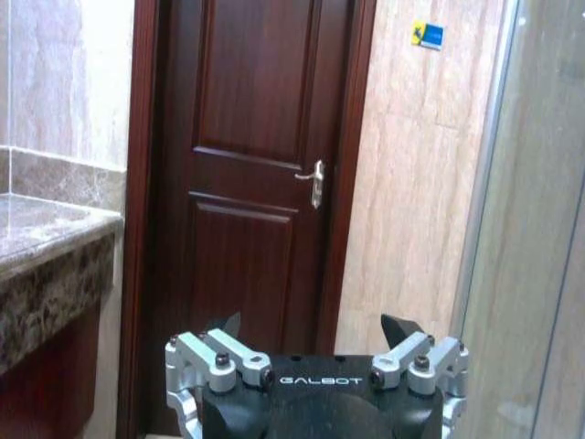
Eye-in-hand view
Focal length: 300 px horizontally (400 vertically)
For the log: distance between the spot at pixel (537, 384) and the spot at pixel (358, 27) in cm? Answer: 102.9
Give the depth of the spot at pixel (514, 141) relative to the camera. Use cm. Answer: 107.4
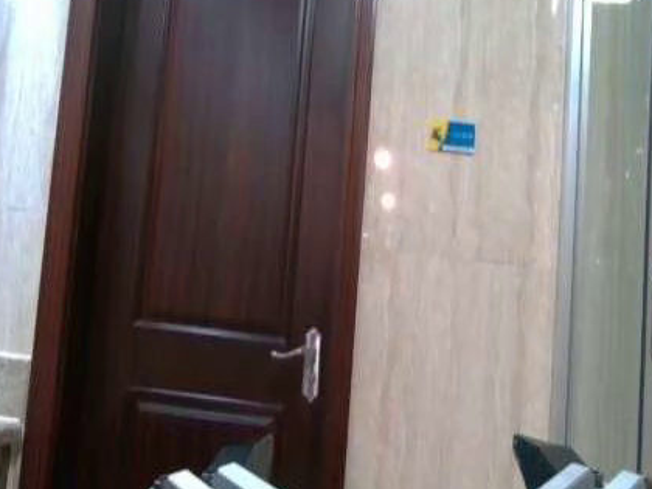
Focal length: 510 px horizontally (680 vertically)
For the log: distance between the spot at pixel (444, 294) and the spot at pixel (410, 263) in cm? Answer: 10.0
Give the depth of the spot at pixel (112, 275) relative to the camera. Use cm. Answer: 141.5
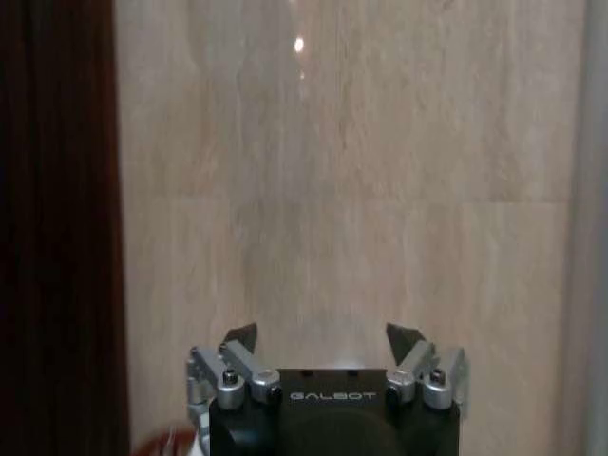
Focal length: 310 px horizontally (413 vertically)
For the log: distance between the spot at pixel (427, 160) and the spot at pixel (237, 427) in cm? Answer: 26.2
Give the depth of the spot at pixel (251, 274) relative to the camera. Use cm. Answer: 31.6
